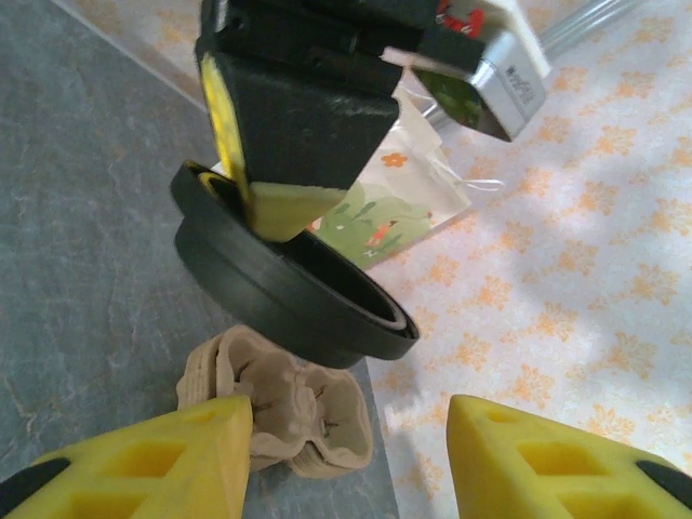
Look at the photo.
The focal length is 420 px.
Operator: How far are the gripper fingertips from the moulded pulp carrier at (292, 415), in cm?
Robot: 30.4 cm
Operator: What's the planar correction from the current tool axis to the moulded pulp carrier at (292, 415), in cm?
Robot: left 5.2 cm / down 21.8 cm
